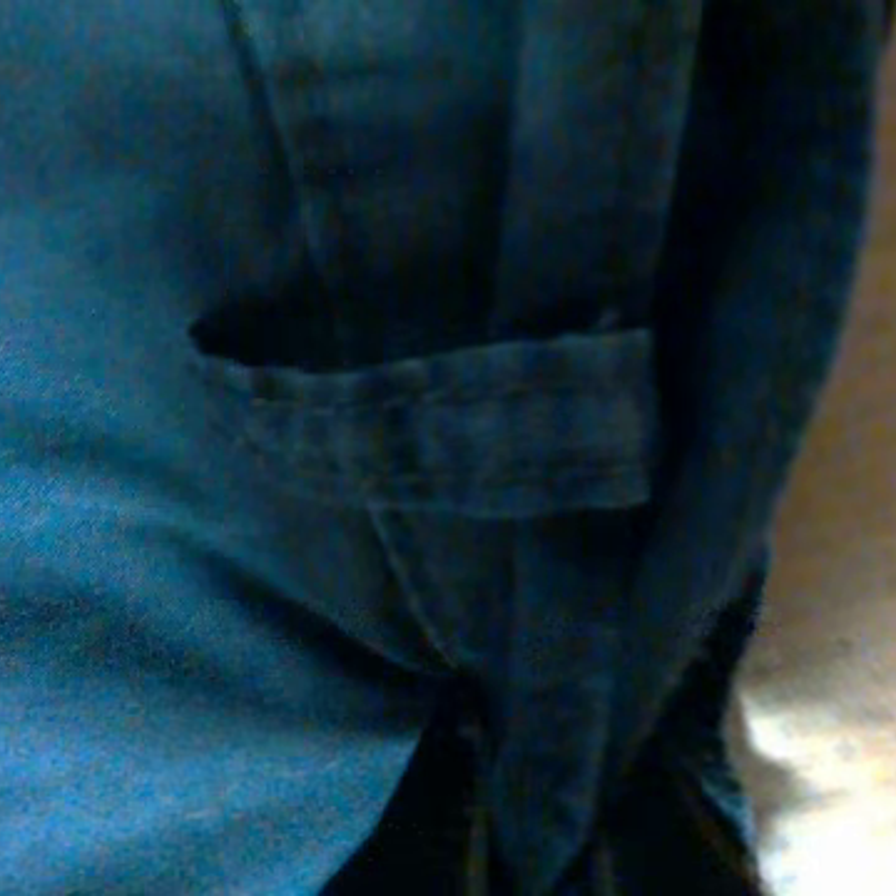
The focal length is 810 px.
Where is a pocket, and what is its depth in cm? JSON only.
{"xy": [501, 431], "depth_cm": 8.2}
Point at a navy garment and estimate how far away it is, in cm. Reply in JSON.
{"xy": [297, 307], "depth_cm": 8.5}
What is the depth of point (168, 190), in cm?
8.2
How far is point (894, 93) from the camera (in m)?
0.076
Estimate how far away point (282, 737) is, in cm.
10.1
